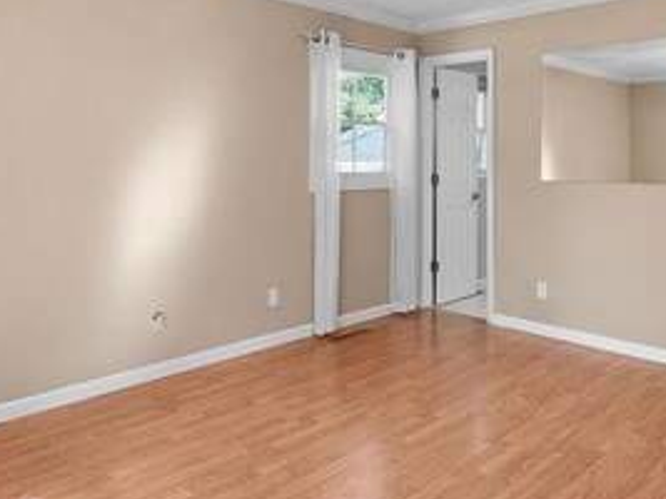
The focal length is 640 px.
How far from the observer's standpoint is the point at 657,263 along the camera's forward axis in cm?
426

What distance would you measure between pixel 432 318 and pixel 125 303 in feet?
8.51

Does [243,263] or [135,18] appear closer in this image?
[135,18]

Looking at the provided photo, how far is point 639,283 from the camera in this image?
436cm

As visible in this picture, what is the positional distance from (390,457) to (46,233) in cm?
213

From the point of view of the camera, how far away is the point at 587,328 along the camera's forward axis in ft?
15.4

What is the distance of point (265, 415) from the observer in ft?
11.7

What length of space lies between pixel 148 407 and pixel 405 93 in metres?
3.18

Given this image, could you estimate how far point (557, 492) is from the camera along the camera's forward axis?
8.97 ft

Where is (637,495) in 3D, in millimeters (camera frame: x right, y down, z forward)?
(1230, 957, 2698)

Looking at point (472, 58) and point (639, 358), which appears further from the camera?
point (472, 58)

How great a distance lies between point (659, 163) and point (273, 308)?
484cm

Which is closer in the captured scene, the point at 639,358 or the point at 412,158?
the point at 639,358

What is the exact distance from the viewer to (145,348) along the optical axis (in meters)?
4.07

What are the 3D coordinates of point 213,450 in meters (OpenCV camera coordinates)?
(-0.54, 0.89, 3.19)

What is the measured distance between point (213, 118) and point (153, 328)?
1364mm

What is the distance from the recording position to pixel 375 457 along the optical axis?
3.07 metres

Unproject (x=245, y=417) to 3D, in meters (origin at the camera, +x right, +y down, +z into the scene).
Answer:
(-0.44, 0.84, 3.55)

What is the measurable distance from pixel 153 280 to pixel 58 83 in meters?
1.28

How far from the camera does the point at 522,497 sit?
271 cm

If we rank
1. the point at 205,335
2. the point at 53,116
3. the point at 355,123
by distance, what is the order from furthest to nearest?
the point at 355,123
the point at 205,335
the point at 53,116

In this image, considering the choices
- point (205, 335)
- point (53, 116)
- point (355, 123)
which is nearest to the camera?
point (53, 116)

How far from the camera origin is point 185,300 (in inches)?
166
